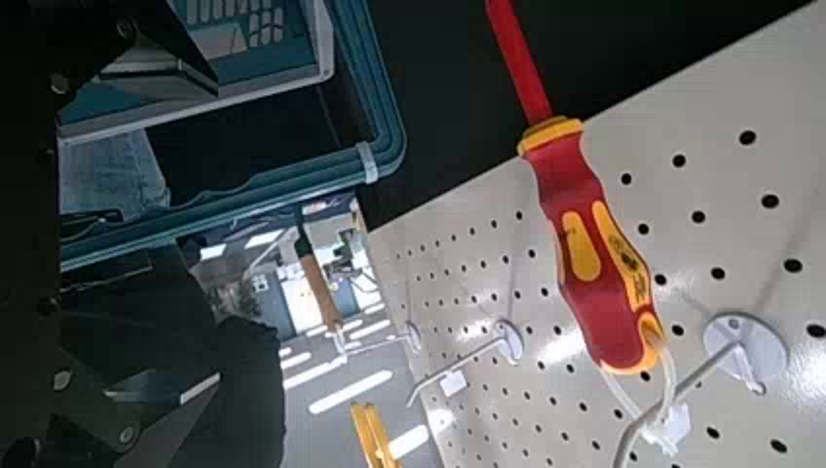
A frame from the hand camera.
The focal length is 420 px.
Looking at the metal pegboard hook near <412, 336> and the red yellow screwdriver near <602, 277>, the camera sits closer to the red yellow screwdriver.
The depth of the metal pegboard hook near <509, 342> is 34.7 centimeters.
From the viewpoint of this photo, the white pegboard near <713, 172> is 19.4 centimeters away.
